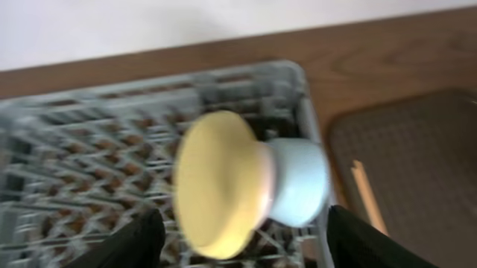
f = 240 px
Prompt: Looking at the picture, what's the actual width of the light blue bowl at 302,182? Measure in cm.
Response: 6.4 centimetres

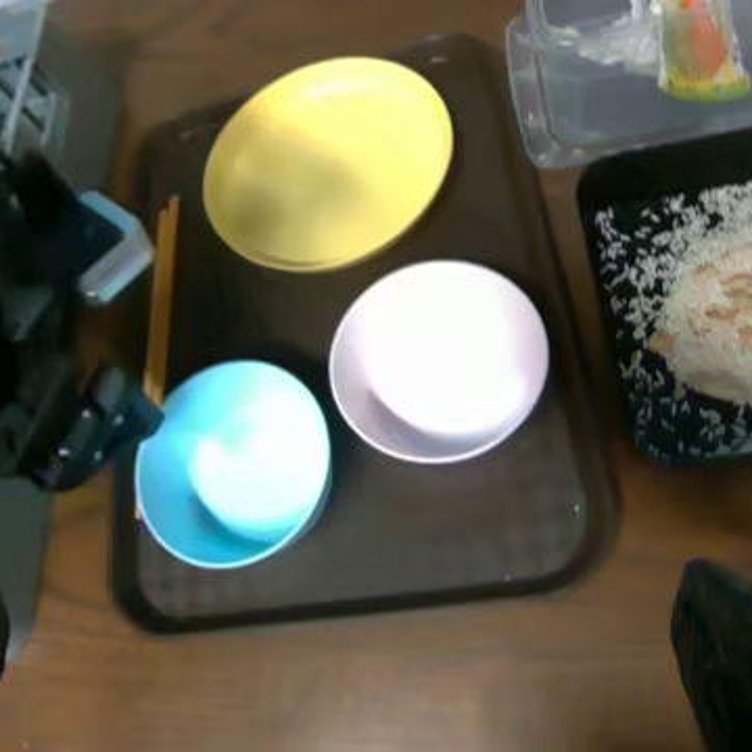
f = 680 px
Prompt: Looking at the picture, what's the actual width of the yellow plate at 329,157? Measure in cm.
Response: 18.2 centimetres

